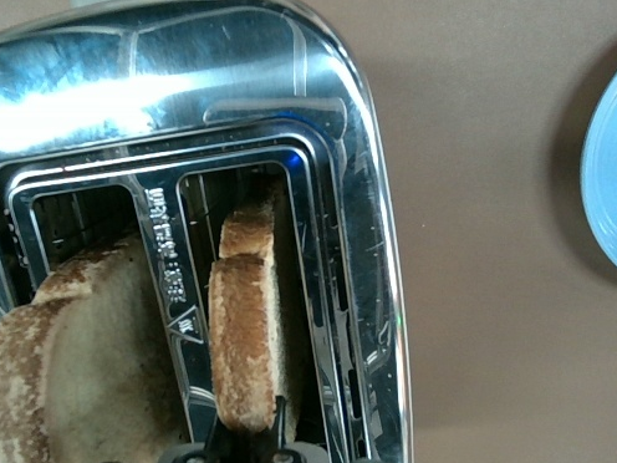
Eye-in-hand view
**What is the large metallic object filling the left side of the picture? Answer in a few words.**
A shiny silver toaster

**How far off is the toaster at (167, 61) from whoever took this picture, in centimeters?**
~14.5 centimeters

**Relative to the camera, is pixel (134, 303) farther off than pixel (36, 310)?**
Yep

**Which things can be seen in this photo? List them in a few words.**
Toaster, two bread slices, blue plate, gripper

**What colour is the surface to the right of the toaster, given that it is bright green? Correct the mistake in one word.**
Brown

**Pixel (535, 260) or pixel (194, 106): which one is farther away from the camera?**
Pixel (535, 260)

